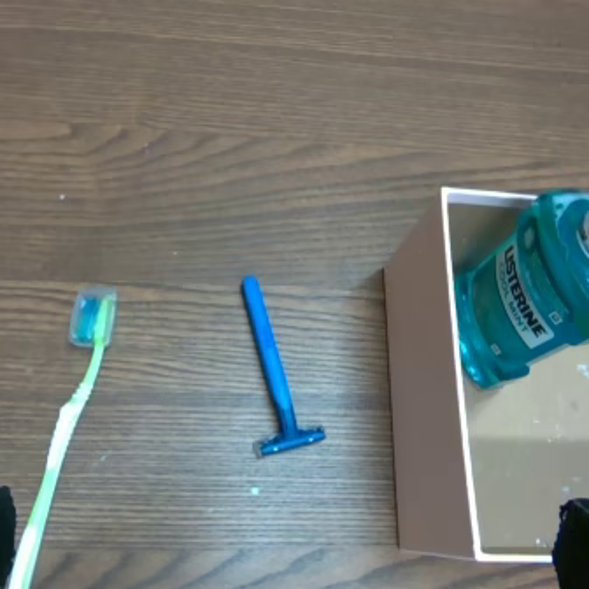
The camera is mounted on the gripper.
Align with the mouthwash bottle at column 547, row 297: left or right?
Answer: From what I can see, right.
